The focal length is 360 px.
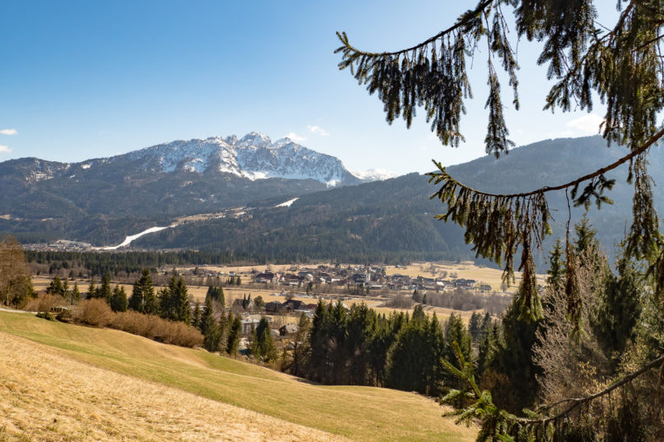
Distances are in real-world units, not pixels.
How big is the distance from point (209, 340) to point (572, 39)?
5771cm

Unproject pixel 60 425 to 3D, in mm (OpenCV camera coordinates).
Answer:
(-6249, 4715, 8343)

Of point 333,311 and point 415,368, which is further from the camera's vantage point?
point 333,311

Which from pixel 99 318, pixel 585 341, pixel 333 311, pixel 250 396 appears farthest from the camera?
pixel 333 311

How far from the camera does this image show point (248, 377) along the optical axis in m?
30.2

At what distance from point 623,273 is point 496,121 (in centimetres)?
1363

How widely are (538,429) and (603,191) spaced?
105 inches

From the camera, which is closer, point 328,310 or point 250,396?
point 250,396

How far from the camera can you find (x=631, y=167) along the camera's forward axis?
3.83m

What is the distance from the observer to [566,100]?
4717 mm

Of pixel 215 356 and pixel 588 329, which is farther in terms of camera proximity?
pixel 215 356

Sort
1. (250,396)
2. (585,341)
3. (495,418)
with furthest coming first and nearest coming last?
(250,396), (585,341), (495,418)

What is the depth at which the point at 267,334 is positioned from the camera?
60.0m

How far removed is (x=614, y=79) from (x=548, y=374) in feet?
56.3

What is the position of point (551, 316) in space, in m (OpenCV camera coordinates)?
(9.67, 4.23, 16.30)

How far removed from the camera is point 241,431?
12.2 meters

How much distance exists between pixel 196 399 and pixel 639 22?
60.0 ft

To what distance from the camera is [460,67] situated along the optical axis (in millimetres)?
4972

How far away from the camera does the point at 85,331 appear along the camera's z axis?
3262cm

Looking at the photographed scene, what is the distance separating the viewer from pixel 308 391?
27.6 metres

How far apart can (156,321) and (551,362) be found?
132ft

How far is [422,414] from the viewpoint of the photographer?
24.4 meters

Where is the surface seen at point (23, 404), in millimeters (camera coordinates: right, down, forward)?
(-7746, 4624, 9092)
